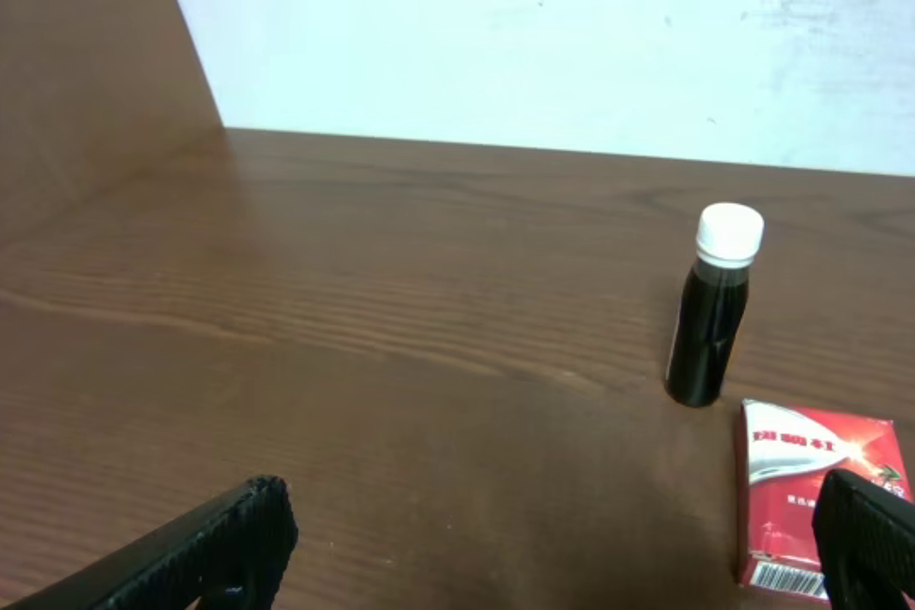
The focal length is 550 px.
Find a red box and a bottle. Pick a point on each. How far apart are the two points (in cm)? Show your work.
Red box: pixel (798, 441), depth ≈ 25.7 cm
Bottle: pixel (731, 222), depth ≈ 25.3 cm
Difference in the image plane ≈ 10.7 cm
Depth difference = 25.7 - 25.3 = 0.4 cm
Distance = sqrt(difference in the image plane^2 + depth difference^2) = sqrt(10.7^2 + 0.4^2) = 10.7 cm
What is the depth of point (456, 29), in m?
0.55
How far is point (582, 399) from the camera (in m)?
0.32
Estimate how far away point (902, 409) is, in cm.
31.3
